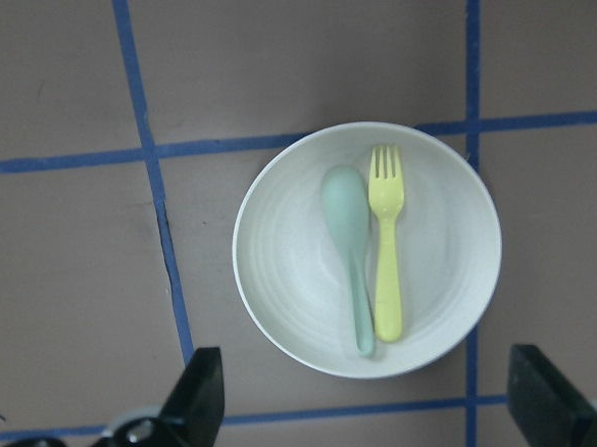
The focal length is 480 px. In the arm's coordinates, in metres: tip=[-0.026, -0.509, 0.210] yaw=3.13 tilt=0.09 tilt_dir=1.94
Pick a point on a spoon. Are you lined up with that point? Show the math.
Spoon: pixel (344, 196)
Spot straight below the gripper: (343, 218)
Gap right in the picture ≈ 0.001 m
Gap up in the picture ≈ 0.016 m
Picture right, in the arm's axes = (cos(yaw), sin(yaw)) = (cos(3.13), sin(3.13)) = (-1.000, 0.012)
Picture up, in the arm's axes = (-sin(yaw), cos(yaw)) = (-0.012, -1.000)
Move = gap right × picture right + gap up × picture up = 0.001 × (-1.000, 0.012) + 0.016 × (-0.012, -1.000) = (-0.001, -0.016) m
Goal = tip + move = (-0.026, -0.509) + (-0.001, -0.016) = (-0.027, -0.525) m
Length of the move = √((-0.001)² + (-0.016)²) = 0.016 m
Lined up (within 0.02 m)? 0.016 < 0.02, so yes
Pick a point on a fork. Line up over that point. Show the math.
Fork: pixel (385, 183)
Spot straight below the gripper: (343, 218)
Gap right in the picture ≈ 0.031 m
Gap up in the picture ≈ 0.025 m
Picture right, in the arm's axes = (cos(yaw), sin(yaw)) = (cos(3.13), sin(3.13)) = (-1.000, 0.012)
Picture up, in the arm's axes = (-sin(yaw), cos(yaw)) = (-0.012, -1.000)
Move = gap right × picture right + gap up × picture up = 0.031 × (-1.000, 0.012) + 0.025 × (-0.012, -1.000) = (-0.031, -0.025) m
Goal = tip + move = (-0.026, -0.509) + (-0.031, -0.025) = (-0.057, -0.534) m
Length of the move = √((-0.031)² + (-0.025)²) = 0.040 m
Lined up to begin with (within 0.02 m)? 0.040 ≥ 0.02, so no
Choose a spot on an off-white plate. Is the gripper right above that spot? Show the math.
Off-white plate: pixel (292, 283)
Spot straight below the gripper: (343, 218)
Gap right in the picture ≈ -0.041 m
Gap up in the picture ≈ -0.054 m
Picture right, in the arm's axes = (cos(yaw), sin(yaw)) = (cos(3.13), sin(3.13)) = (-1.000, 0.012)
Picture up, in the arm's axes = (-sin(yaw), cos(yaw)) = (-0.012, -1.000)
Move = gap right × picture right + gap up × picture up = -0.041 × (-1.000, 0.012) + (-0.054) × (-0.012, -1.000) = (0.042, 0.054) m
Goal = tip + move = (-0.026, -0.509) + (0.042, 0.054) = (0.016, -0.455) m
Length of the move = √(0.042² + 0.054²) = 0.068 m
Lined up (within 0.02 m)? 0.068 ≥ 0.02, so no
